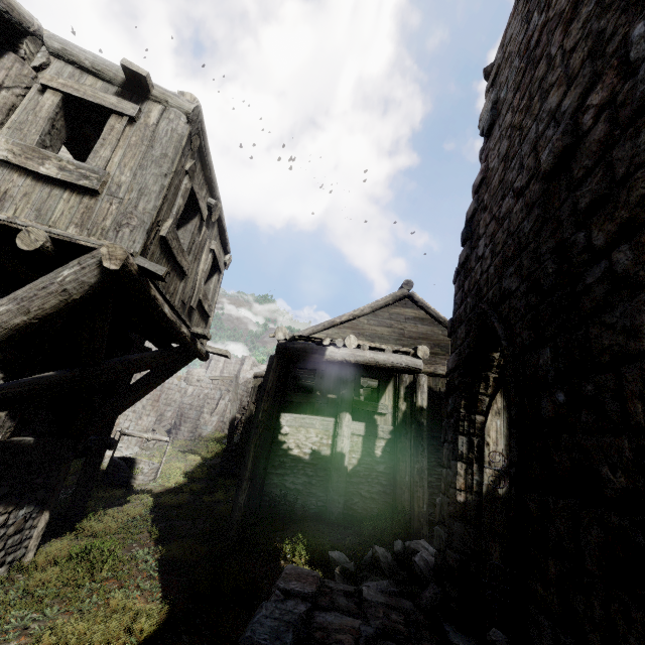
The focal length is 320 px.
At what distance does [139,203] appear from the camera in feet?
13.6

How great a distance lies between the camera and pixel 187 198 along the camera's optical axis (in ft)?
19.0

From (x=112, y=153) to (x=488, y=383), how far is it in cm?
626

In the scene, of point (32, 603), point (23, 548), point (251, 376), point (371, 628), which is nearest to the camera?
point (371, 628)

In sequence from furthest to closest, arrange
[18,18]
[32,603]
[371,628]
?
1. [32,603]
2. [18,18]
3. [371,628]

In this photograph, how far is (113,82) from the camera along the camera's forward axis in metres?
4.75

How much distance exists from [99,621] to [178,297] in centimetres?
495

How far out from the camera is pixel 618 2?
2635 millimetres

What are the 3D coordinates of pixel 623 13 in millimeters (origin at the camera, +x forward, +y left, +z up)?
(2545, -2374, 2438)

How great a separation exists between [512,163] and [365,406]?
28.6ft

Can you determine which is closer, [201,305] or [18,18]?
[18,18]

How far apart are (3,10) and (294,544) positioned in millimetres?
10360

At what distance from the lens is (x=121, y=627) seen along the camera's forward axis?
177 inches

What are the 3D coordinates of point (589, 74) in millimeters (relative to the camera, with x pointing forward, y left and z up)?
(2908, -2404, 2240)

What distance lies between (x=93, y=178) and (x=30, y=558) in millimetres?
7425

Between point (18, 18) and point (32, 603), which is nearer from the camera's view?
point (18, 18)

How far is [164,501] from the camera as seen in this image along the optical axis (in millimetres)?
10906

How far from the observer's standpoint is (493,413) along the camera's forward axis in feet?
15.8

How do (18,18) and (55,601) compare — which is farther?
(55,601)

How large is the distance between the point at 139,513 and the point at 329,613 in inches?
335

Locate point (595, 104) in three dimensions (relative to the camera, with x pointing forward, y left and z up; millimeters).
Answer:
(2740, -2316, 1854)

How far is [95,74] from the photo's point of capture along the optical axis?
474 centimetres

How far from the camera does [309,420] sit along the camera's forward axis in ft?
36.6
